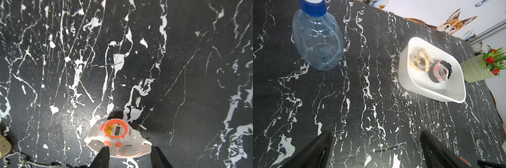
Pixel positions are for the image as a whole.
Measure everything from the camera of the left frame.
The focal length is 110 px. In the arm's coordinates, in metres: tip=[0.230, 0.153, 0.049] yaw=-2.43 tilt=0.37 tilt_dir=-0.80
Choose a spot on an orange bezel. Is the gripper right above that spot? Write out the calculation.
Orange bezel: at (116, 135)
Spot straight below the gripper: (132, 141)
Error right in the image ≈ -0.017 m
Error up in the image ≈ 0.008 m
Image right, in the arm's axes = (cos(yaw), sin(yaw)) = (cos(-2.43), sin(-2.43)) = (-0.757, -0.653)
Image up, in the arm's axes = (-sin(yaw), cos(yaw)) = (0.653, -0.757)
Move = error right * image right + error up * image up = -0.017 * (-0.757, -0.653) + 0.008 * (0.653, -0.757) = (0.018, 0.005) m
New position = tip + move = (0.230, 0.153) + (0.018, 0.005) = (0.248, 0.158) m
Length of the move = sqrt(0.018^2 + 0.005^2) = 0.019 m
Lined up (within 0.02 m)? 0.019 < 0.02, so yes
